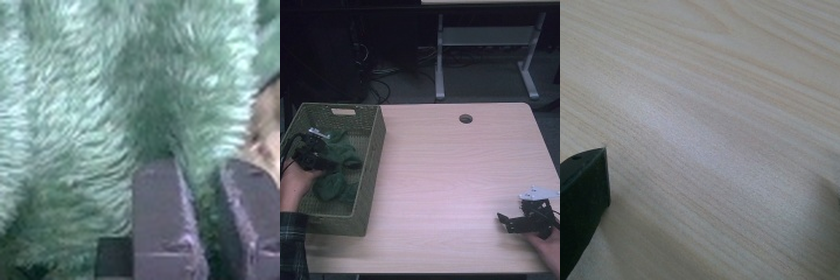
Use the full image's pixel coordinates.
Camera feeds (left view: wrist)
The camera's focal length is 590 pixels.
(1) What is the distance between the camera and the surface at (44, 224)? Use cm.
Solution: 11.8 centimeters
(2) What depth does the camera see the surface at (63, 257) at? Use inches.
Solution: 4.8 inches
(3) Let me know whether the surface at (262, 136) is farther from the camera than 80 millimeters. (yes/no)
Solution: yes
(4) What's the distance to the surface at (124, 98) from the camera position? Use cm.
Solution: 12.1 centimeters
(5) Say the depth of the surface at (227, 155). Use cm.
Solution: 11.4 centimeters
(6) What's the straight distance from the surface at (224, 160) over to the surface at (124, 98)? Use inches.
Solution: 1.0 inches
